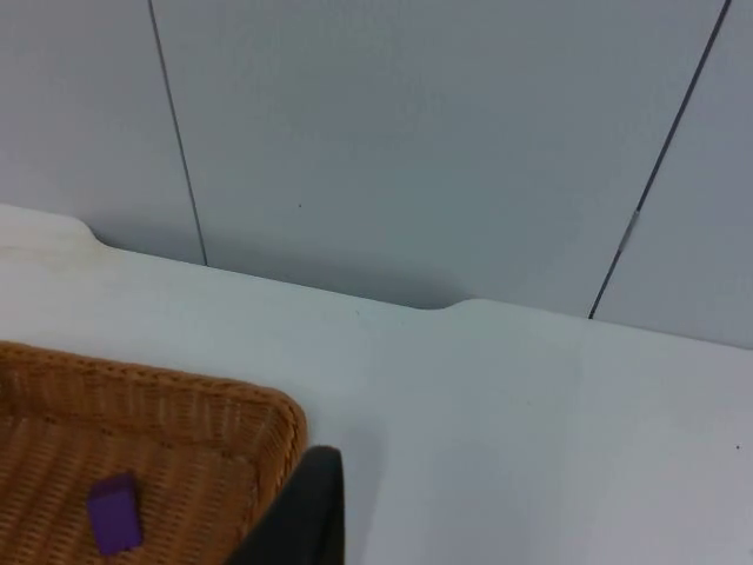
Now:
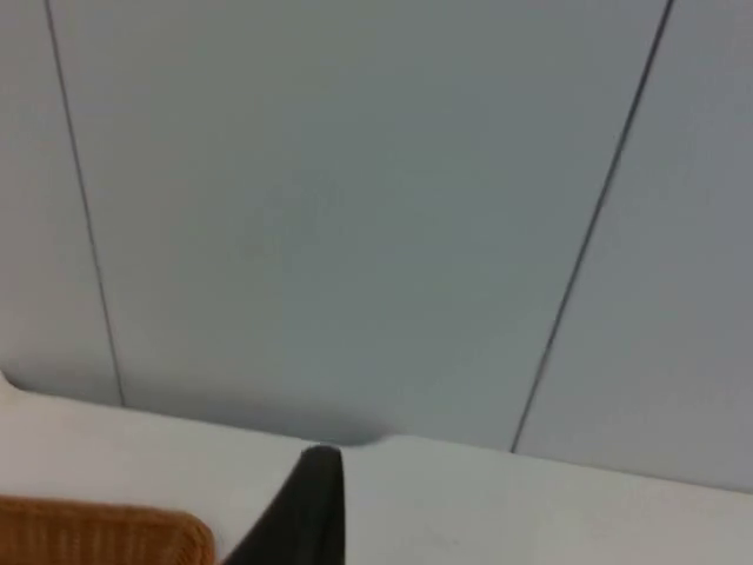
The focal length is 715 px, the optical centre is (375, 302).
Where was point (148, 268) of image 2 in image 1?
[225, 123]
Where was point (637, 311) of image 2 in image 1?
[740, 169]
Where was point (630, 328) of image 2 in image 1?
[730, 188]
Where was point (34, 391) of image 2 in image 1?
[120, 246]
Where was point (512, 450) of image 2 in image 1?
[590, 316]
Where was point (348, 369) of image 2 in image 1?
[425, 229]
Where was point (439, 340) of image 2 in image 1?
[521, 200]
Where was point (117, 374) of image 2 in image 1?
[197, 231]
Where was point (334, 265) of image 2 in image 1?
[414, 119]
